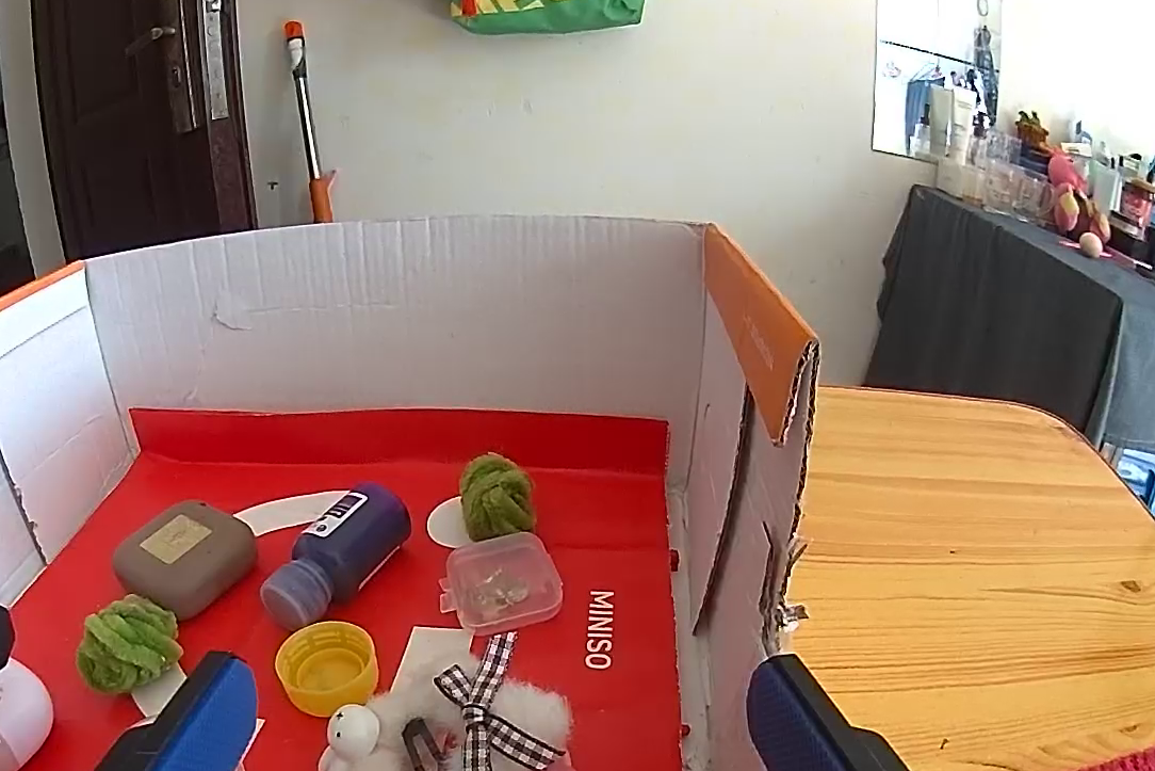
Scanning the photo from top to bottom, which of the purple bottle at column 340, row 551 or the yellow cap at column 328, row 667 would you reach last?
the yellow cap

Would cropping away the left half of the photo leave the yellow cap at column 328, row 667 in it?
no

